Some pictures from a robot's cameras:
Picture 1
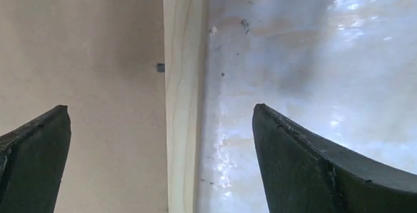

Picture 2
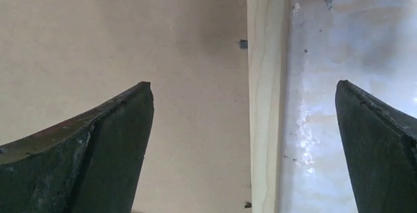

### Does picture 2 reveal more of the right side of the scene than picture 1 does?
No

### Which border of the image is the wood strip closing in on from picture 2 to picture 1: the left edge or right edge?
Left edge

